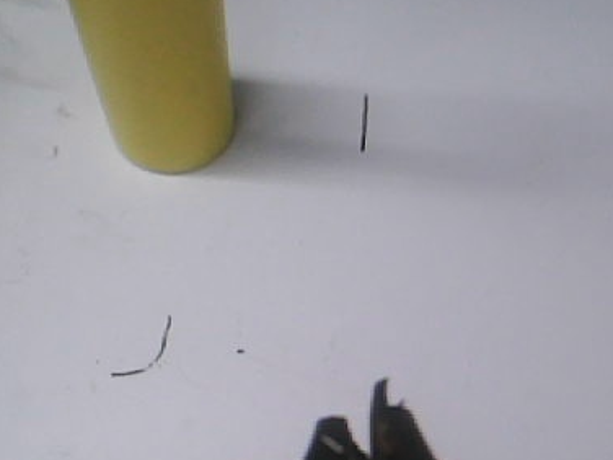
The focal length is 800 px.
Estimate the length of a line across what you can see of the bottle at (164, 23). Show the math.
Physical size ≈ 5.9 cm
Edge pixels: (78, 31), (224, 18)
Size in pixels = √((224 − 78)² + (31 − 18)²) = 147 px
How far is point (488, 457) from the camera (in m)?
0.348
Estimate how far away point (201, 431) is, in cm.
34.5
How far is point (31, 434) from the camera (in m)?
0.338
